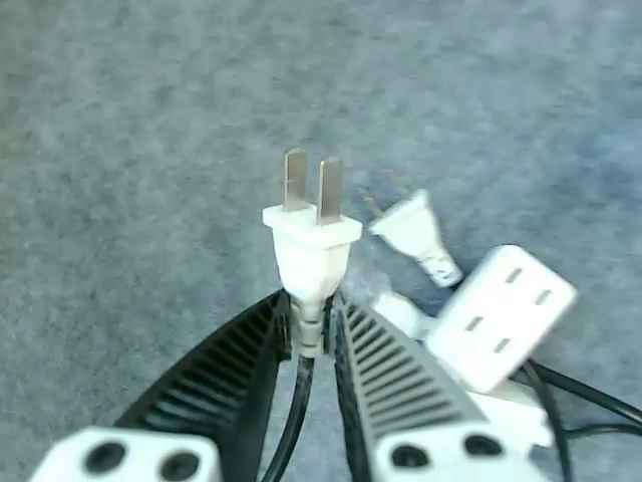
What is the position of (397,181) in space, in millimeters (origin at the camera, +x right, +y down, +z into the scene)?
(31, -25, 183)

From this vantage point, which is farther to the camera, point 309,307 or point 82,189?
point 82,189

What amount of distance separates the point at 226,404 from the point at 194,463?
17 mm

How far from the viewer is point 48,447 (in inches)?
10.54

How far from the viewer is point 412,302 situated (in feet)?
0.635

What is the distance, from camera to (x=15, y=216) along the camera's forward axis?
23.0 centimetres

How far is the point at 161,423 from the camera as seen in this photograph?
0.271ft

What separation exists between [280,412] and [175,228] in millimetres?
102

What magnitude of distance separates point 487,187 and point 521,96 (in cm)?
3.4

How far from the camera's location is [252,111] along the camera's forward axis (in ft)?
0.620

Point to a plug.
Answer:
[308, 241]

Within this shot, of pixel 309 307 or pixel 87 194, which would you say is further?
pixel 87 194

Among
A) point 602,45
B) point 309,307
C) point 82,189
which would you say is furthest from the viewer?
point 82,189

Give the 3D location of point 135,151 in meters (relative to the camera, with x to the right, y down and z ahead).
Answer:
(-0.083, -0.041, 0.205)

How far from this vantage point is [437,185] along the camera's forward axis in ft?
0.589

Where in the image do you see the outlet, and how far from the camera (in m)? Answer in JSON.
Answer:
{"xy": [502, 316], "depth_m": 0.164}

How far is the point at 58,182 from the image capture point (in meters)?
0.219

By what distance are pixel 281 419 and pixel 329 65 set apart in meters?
0.164

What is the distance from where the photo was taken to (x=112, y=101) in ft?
0.662
